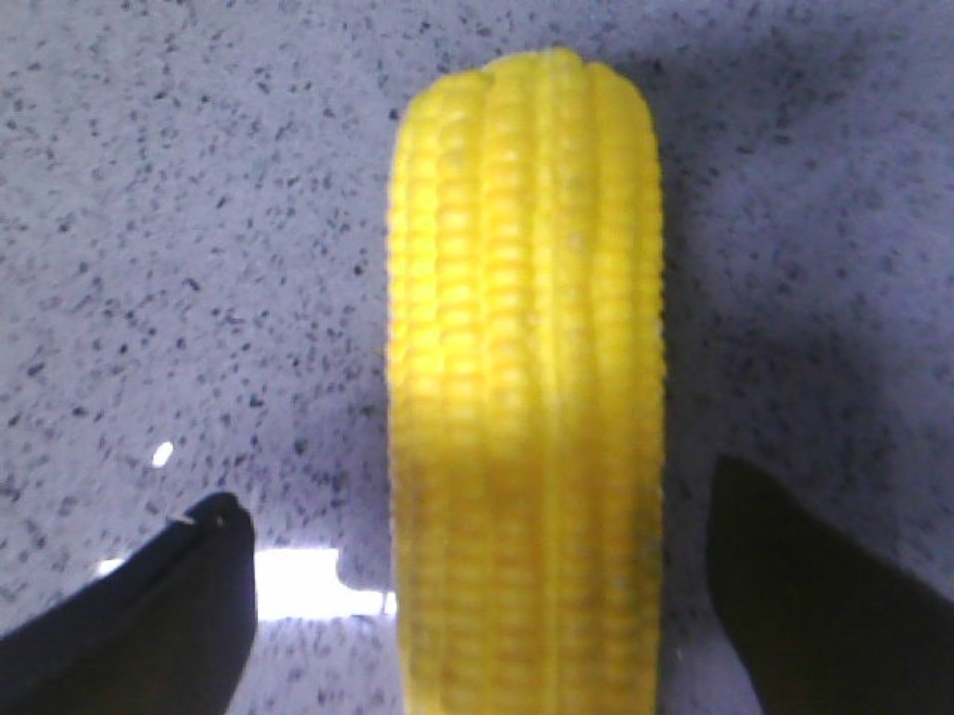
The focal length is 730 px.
I need to line up with the corn at pixel (525,216). How far sideways?
right: 5 millimetres
How far into the scene is the corn at pixel (525,216), counting from the camera?
117 millimetres
What's the image-vertical offset of the corn at pixel (525,216) from the gripper's line in the wrist camera?
up: 48 millimetres
